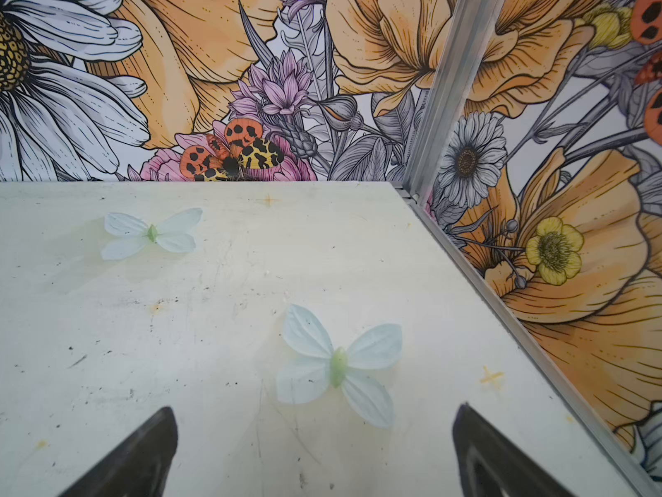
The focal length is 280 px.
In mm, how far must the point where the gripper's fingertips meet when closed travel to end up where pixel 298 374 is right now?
119

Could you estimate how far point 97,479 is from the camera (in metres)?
0.06

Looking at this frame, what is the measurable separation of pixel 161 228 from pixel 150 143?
15.4cm

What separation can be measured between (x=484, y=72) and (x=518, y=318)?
0.976 ft

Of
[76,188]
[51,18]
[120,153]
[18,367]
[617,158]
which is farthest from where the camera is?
[120,153]

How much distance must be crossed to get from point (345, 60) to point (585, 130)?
277mm

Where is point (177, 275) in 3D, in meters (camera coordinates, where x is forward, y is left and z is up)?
(0.258, 0.149, -0.025)

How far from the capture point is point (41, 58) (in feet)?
1.00

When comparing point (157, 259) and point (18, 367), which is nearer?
point (18, 367)

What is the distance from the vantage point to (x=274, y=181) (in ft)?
1.38

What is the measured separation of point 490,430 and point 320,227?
0.934 feet

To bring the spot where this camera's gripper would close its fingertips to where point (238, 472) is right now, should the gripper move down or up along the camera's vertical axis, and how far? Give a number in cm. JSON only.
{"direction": "down", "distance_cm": 6.8}

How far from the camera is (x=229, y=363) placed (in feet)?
0.66

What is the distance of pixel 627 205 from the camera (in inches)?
9.90

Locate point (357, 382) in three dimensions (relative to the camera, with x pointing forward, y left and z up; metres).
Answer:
(0.207, -0.019, -0.095)

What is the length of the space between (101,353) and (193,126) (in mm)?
300

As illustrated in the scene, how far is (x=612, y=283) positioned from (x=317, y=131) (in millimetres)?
375

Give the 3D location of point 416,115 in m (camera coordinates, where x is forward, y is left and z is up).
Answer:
(0.460, -0.133, 0.195)

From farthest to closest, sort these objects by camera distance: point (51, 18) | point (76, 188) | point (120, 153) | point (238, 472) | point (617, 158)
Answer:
point (120, 153) → point (76, 188) → point (51, 18) → point (617, 158) → point (238, 472)

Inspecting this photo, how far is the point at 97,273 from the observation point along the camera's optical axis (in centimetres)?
24.5

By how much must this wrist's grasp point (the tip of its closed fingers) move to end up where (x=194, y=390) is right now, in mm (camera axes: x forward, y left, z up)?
(92, 88, -37)

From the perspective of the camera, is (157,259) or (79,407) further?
(157,259)

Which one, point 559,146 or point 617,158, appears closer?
point 617,158

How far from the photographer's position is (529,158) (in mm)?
332

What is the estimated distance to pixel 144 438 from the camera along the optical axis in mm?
72

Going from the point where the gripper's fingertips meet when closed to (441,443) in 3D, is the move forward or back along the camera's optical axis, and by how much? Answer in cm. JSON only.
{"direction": "forward", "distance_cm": 9.3}

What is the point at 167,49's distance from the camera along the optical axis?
329 mm
